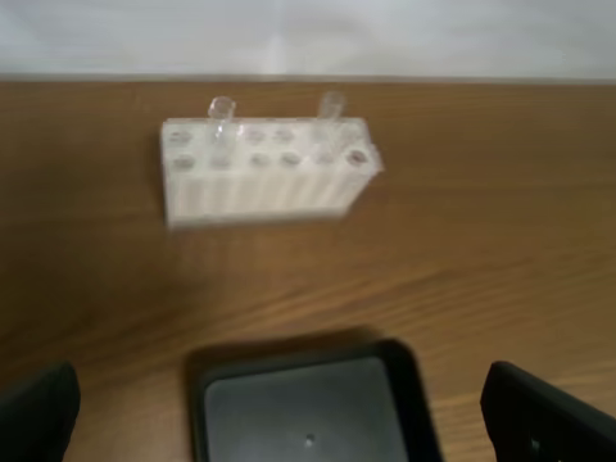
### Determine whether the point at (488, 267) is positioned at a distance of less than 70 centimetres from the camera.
Yes

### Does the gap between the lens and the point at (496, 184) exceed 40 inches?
No

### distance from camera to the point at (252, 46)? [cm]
45.3 centimetres

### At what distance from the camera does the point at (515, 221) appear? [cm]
50.8 centimetres

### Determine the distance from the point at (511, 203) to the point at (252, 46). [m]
0.356 metres

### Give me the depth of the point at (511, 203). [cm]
51.9 centimetres

